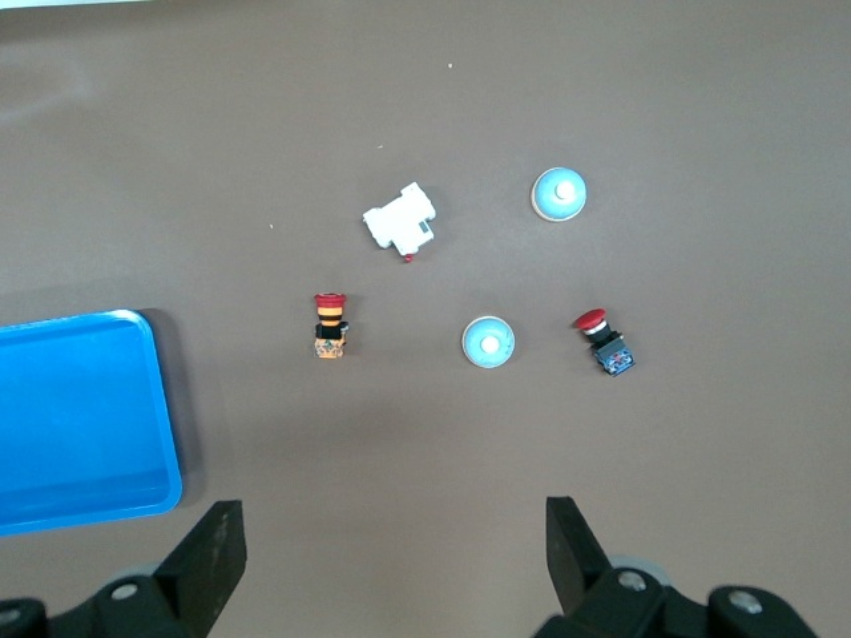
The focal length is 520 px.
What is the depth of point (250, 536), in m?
0.679
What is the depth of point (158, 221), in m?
0.646
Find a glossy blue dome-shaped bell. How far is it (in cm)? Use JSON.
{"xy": [560, 193], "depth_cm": 59.5}
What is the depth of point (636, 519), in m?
0.660
